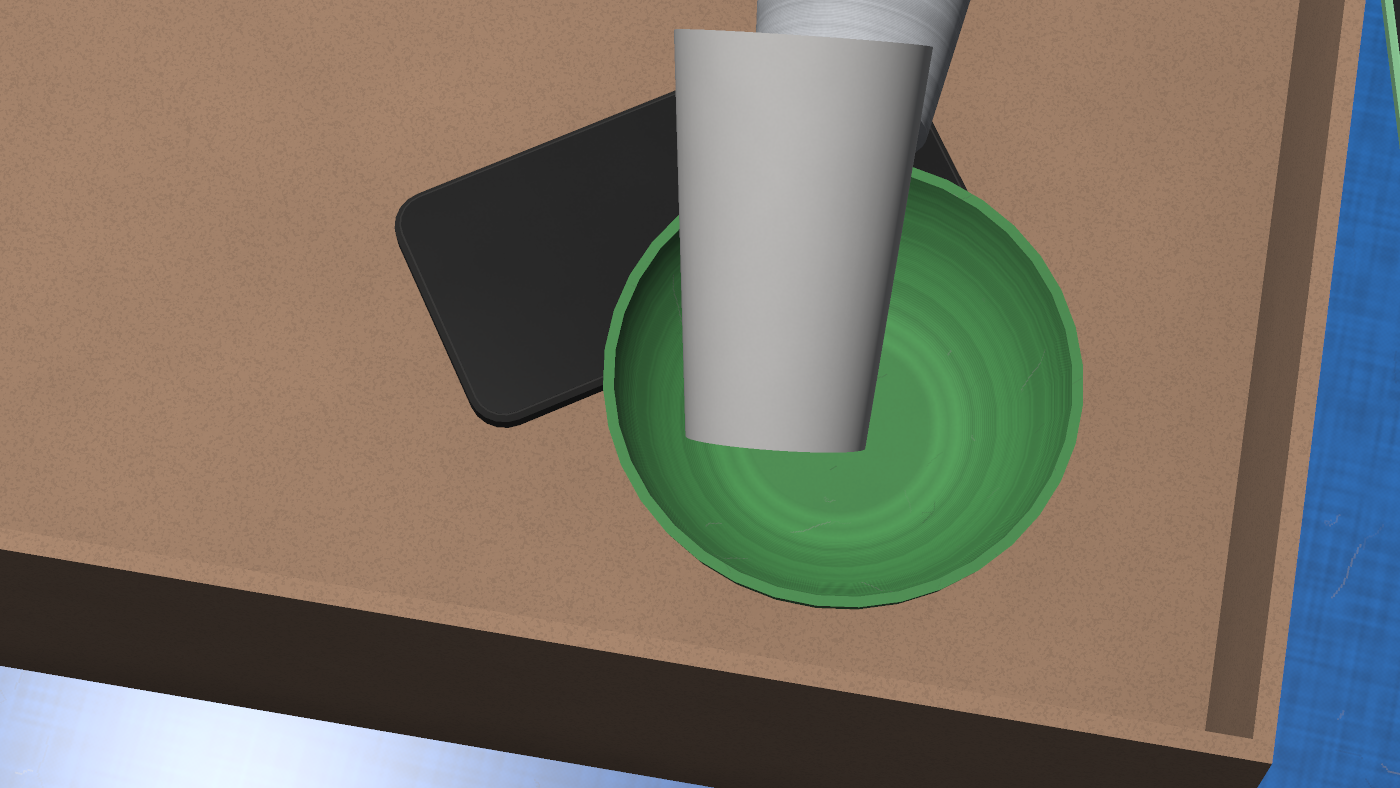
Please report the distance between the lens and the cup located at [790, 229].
37.3 inches
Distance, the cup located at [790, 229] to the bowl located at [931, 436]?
4.3 inches
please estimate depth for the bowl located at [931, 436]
40.7 inches
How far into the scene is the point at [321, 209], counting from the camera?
41.9 inches
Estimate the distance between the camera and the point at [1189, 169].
42.1 inches
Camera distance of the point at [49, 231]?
41.8 inches
